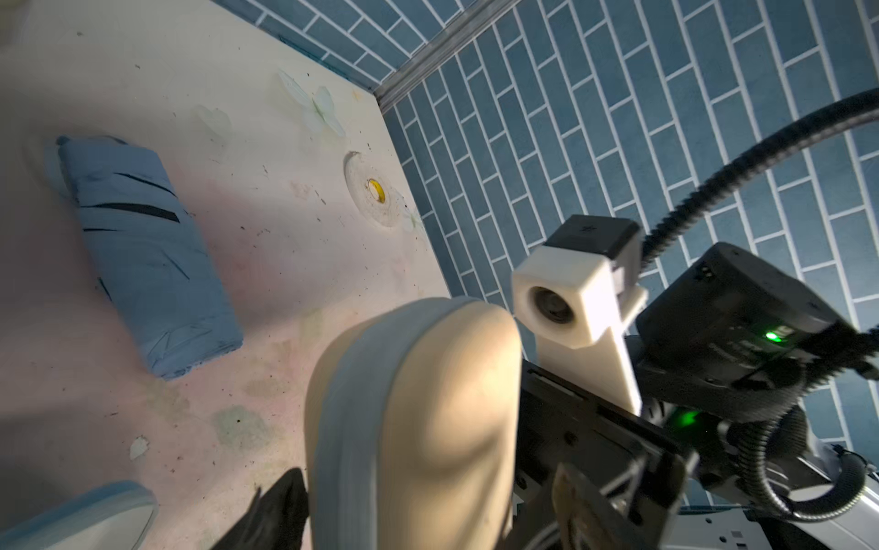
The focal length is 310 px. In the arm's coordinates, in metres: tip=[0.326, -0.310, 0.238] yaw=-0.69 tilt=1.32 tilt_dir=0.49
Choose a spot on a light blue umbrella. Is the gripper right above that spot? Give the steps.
Light blue umbrella: at (147, 257)
Going straight down, the gripper lands at: (146, 507)
Error right in the picture: about -0.071 m
Error up in the picture: about 0.127 m
Picture right, in the arm's axes = (cos(yaw), sin(yaw)) = (cos(-0.69), sin(-0.69)) = (0.771, -0.637)
Picture up, in the arm's axes = (-sin(yaw), cos(yaw)) = (0.637, 0.771)
Move = error right * picture right + error up * picture up = -0.071 * (0.771, -0.637) + 0.127 * (0.637, 0.771) = (0.026, 0.143) m
New position = tip + move = (0.326, -0.310) + (0.026, 0.143) = (0.352, -0.167) m
Distance to move = sqrt(0.026^2 + 0.143^2) = 0.145 m
Lined up (within 0.02 m)? 0.145 >= 0.02, so no
